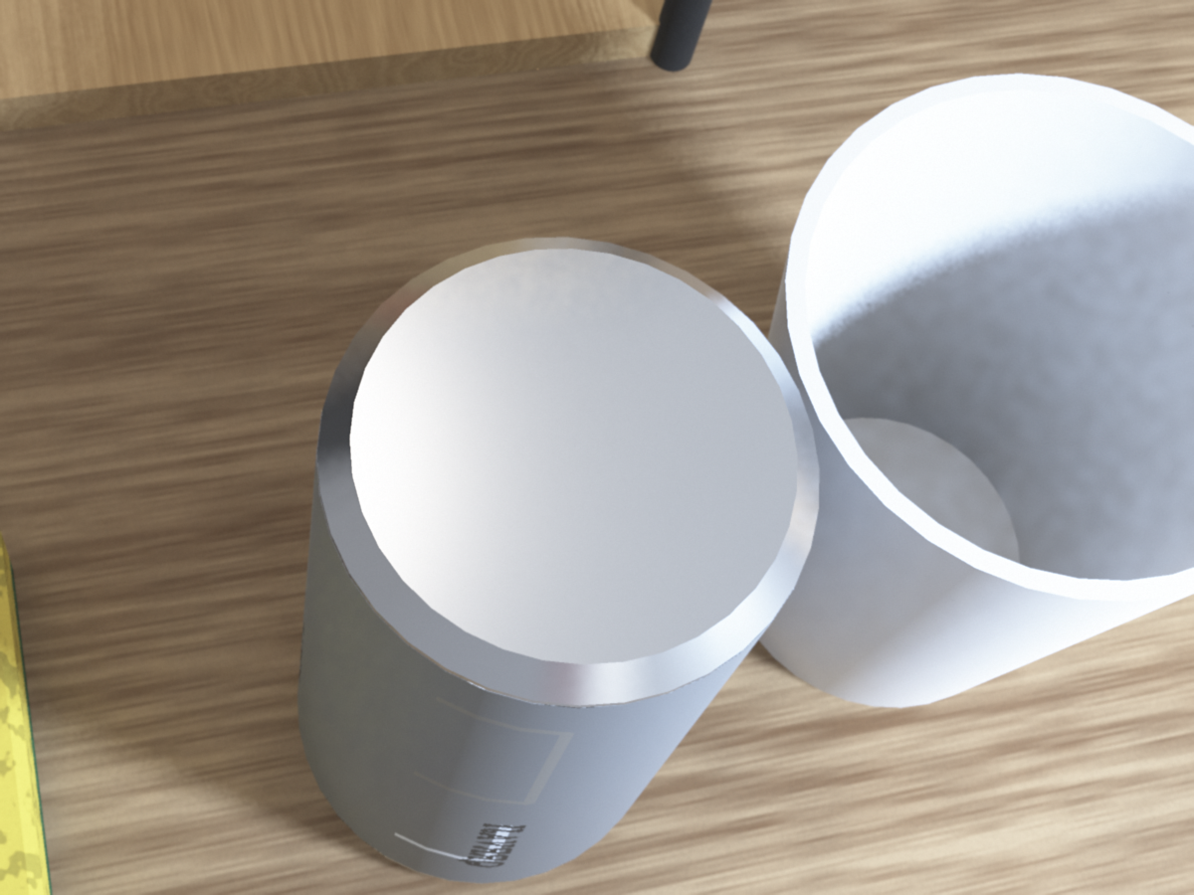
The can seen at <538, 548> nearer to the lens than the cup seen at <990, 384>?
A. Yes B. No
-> A
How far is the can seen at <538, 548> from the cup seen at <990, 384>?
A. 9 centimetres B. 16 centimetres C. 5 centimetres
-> B
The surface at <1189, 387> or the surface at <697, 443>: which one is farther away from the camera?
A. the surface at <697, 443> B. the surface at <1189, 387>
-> B
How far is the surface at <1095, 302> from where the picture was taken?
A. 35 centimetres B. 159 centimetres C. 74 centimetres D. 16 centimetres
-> A
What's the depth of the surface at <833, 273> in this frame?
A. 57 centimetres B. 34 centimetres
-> B
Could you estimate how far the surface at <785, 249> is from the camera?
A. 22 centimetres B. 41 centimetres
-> B
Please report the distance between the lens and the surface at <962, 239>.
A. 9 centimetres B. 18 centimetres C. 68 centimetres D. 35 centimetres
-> D
